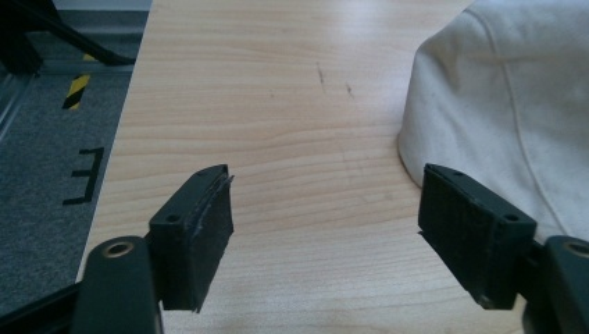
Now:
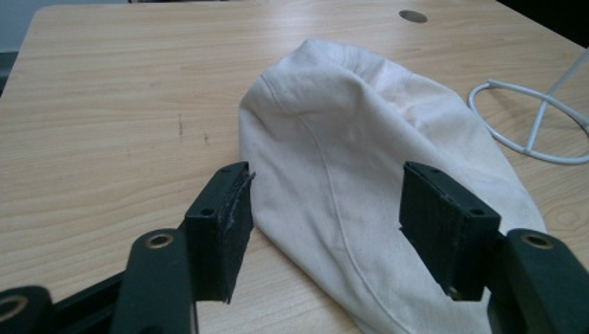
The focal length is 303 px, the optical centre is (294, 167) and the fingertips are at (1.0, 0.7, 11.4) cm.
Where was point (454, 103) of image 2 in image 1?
out of view
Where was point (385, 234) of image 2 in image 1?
out of view
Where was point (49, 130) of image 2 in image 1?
[191, 62]
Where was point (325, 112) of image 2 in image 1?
[549, 59]
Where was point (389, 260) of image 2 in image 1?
out of view
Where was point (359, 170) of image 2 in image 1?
[572, 137]
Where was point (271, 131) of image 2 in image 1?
[456, 81]
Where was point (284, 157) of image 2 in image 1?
[464, 114]
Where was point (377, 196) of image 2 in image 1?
out of view
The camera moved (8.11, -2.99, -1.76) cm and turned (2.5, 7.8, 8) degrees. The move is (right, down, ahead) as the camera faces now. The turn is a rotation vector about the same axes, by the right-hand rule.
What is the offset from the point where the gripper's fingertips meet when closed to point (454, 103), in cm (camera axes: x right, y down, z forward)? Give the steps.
Match in image 1: out of view, so can't triangulate
Depth by eye ≈ 26.2 cm
Right of the camera ≈ 14.0 cm
Down from the camera ≈ -5.5 cm
From the fingertips = (right, down, depth) − fingertips = (14.0, -5.5, 26.2) − (1.0, 0.7, 11.4) = (13.0, -6.2, 14.8) cm
Is that point where the fingertips would close? no
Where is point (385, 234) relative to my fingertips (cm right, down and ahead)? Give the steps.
Match in image 1: out of view, so can't triangulate
Depth by eye ≈ 18.0 cm
Right of the camera = (x − centre x) × depth / focal length = (385 − 294) × 18.0 / 303 = 5.4 cm
Down from the camera = (y − centre y) × depth / focal length = (234 − 167) × 18.0 / 303 = 4.0 cm
From the fingertips = (right, down, depth) − fingertips = (5.4, 4.0, 18.0) − (1.0, 0.7, 11.4) = (4.4, 3.3, 6.6) cm
Is that point where the fingertips would close? no
